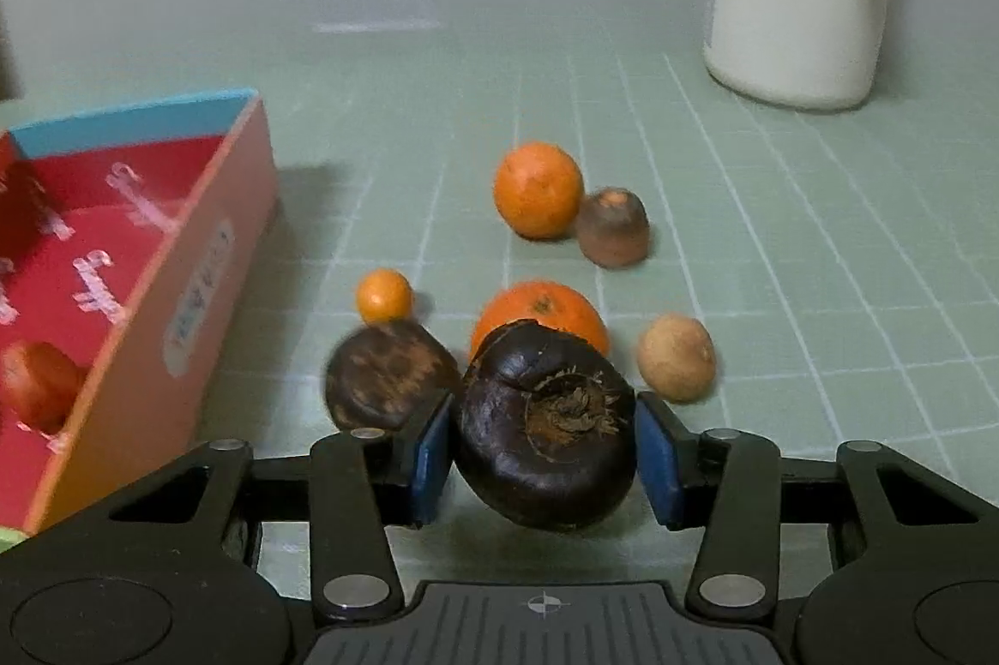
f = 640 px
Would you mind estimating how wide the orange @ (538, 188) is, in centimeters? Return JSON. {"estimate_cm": 3.8}
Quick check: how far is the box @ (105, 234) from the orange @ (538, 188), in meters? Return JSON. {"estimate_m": 0.228}
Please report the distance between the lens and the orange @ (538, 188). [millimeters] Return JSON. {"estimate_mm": 264}
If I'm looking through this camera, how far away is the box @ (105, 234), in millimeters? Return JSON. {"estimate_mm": 279}
